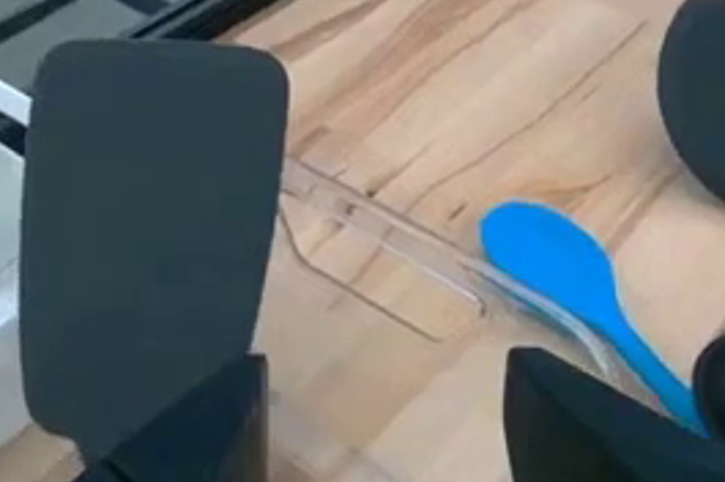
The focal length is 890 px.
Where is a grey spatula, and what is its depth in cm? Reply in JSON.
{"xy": [154, 149], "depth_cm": 25.7}
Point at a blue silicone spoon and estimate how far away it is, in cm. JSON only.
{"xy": [543, 247], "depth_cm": 35.7}
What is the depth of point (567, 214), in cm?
38.9
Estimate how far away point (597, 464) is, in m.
0.079
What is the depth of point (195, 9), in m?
0.488
